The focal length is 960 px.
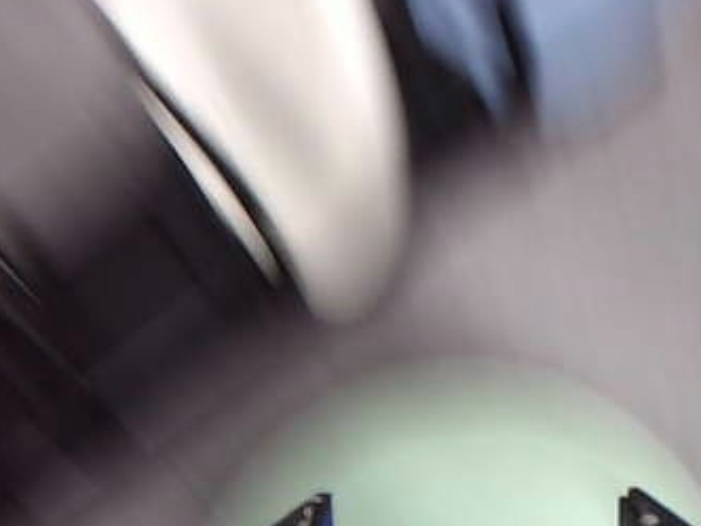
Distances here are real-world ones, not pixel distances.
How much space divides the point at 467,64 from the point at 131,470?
0.218m

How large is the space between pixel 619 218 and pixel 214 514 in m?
0.204

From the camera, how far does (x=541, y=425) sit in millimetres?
364

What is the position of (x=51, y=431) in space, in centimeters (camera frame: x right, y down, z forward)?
(-11.7, 6.8, 39.7)

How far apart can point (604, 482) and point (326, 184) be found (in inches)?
5.96

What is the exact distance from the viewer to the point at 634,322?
0.375 metres

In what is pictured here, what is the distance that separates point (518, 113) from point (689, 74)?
3.06 inches

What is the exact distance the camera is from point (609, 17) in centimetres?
43.8

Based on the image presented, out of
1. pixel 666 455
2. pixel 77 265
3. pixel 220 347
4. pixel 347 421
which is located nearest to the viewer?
pixel 666 455

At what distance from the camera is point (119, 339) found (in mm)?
402

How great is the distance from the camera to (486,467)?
0.362 meters

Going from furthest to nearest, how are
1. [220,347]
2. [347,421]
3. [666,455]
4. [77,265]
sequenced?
1. [77,265]
2. [220,347]
3. [347,421]
4. [666,455]

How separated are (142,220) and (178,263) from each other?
0.034 m

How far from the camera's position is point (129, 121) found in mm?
468

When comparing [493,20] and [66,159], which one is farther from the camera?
[66,159]

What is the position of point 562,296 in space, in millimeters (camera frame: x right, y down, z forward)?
(87, 14, 386)

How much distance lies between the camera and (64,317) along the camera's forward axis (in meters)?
0.413

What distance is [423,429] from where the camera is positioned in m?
0.374

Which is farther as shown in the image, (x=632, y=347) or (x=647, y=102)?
(x=647, y=102)

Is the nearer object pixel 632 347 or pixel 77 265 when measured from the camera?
pixel 632 347

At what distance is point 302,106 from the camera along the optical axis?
353 millimetres

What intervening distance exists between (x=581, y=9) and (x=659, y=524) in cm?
37.0

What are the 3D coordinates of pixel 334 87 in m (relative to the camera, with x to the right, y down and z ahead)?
(-0.004, -0.053, 0.301)
